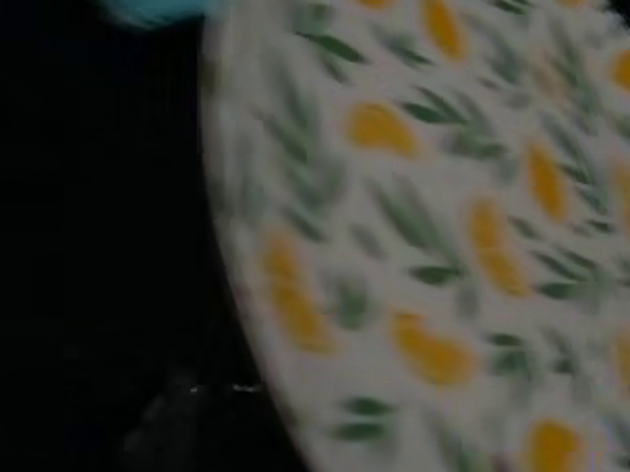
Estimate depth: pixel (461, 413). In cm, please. Around 17.4 centimeters.
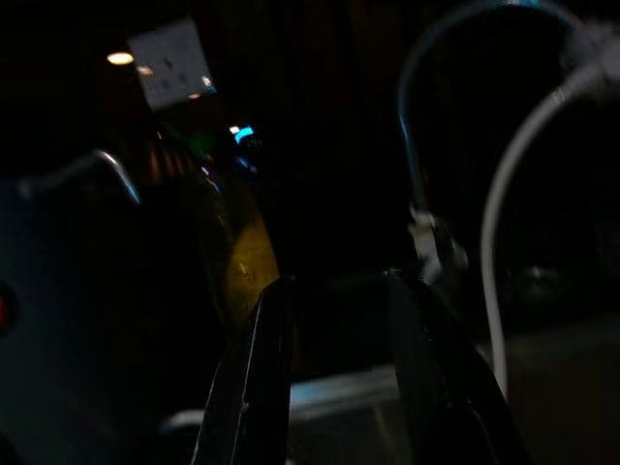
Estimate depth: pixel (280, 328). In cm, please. Around 8.0 centimeters.
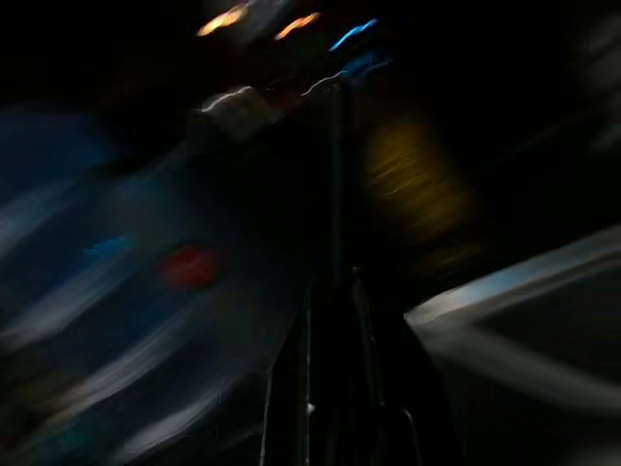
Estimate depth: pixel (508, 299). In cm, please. Around 32.9 centimeters.
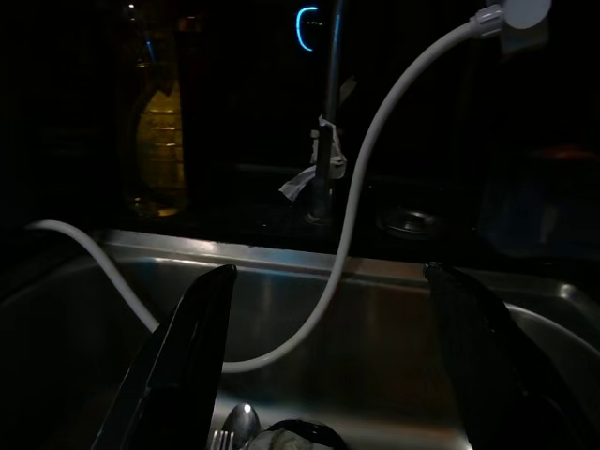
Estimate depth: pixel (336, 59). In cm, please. Around 36.8 centimeters.
